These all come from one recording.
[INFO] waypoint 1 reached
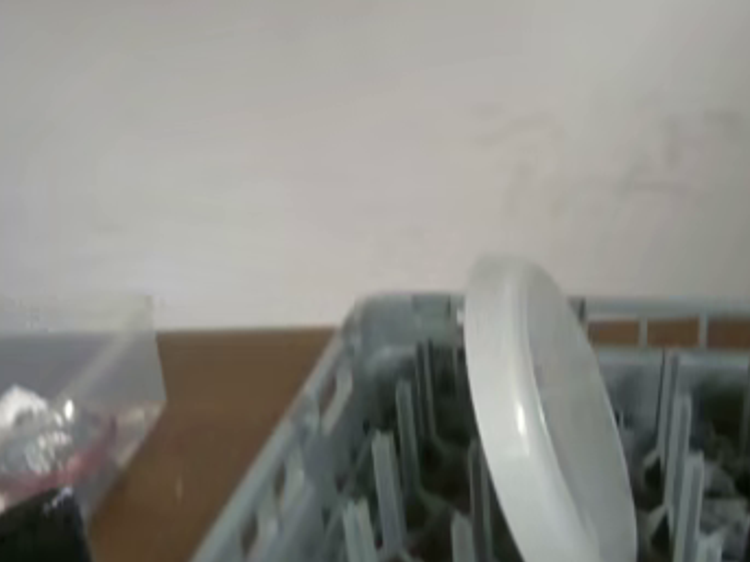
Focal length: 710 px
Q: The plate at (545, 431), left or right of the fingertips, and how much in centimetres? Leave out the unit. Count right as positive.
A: 5.0
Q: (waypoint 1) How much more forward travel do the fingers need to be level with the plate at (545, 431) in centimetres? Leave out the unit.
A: 16.0
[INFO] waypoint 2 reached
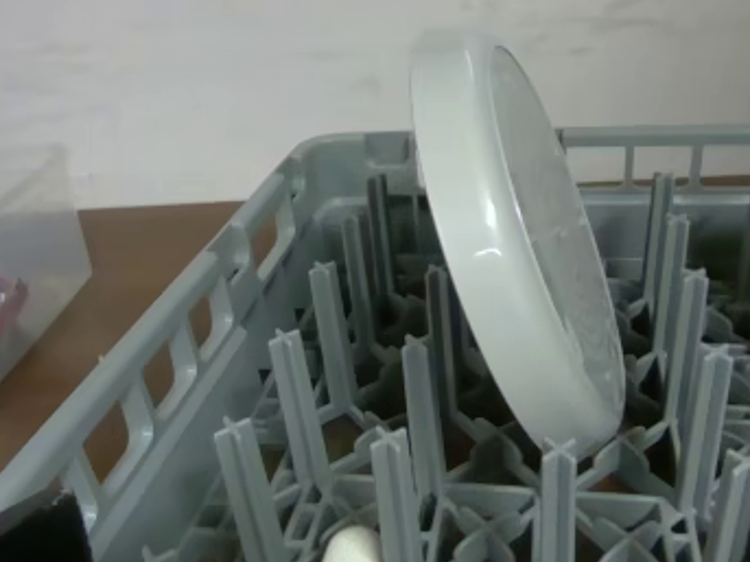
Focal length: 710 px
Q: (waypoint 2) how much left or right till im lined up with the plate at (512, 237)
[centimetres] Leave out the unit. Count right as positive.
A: 2.8
